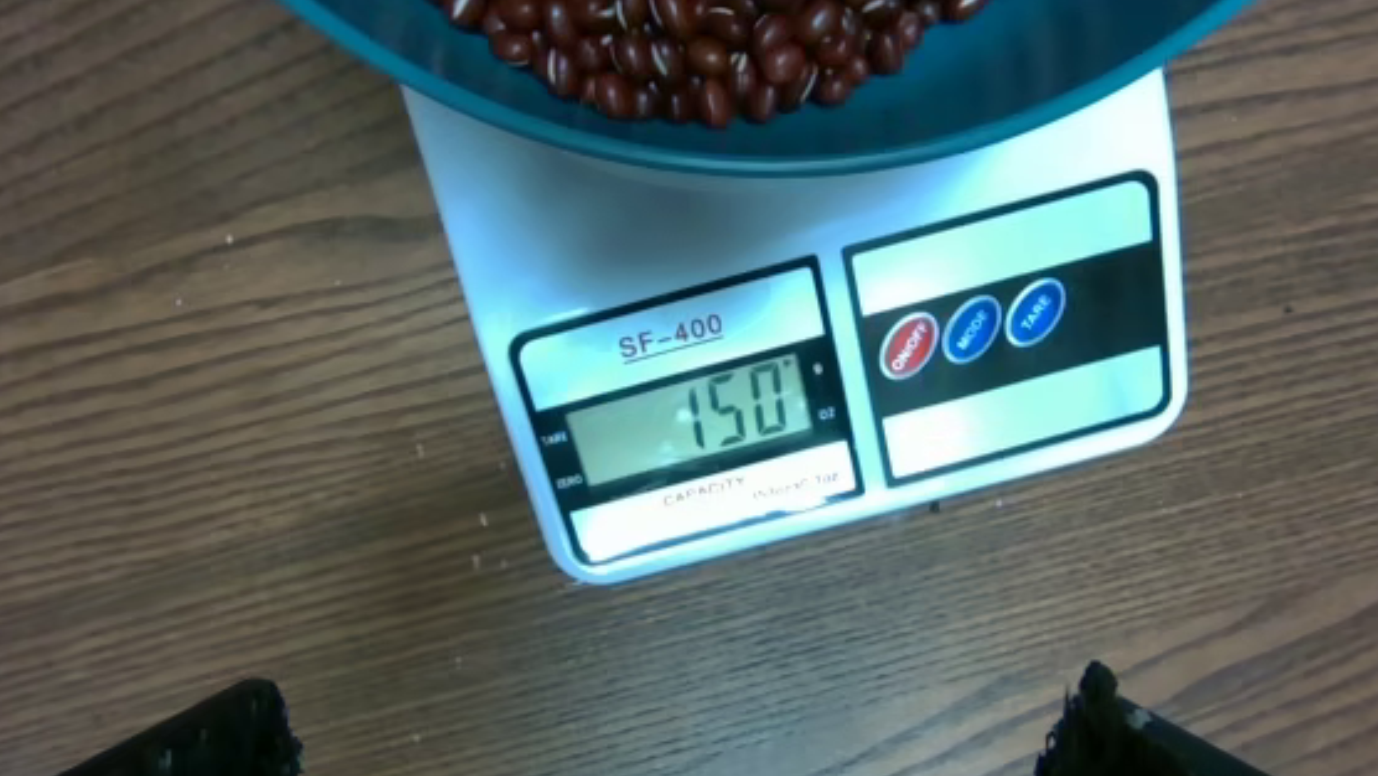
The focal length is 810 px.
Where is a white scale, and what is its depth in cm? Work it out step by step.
Location: (799, 353)
Opposite edges: (478, 338), (1184, 319)
Apparent size = √((1184 − 478)² + (338 − 319)²) = 706 px
True size ≈ 15.6 cm
Depth = focal length × true size ÷ apparent size = 810 × 15.6 ÷ 706 = 17.9 cm
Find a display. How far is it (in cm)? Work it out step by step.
Location: (722, 412)
Opposite edges: (579, 448), (802, 391)
Apparent size = √((802 − 579)² + (448 − 391)²) = 230 px
True size ≈ 5.1 cm
Depth = focal length × true size ÷ apparent size = 810 × 5.1 ÷ 230 = 18.0 cm
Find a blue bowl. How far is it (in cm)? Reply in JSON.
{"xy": [1047, 53], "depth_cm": 10.9}
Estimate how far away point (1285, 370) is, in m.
0.201
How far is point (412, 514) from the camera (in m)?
0.199
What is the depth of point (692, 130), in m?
0.132
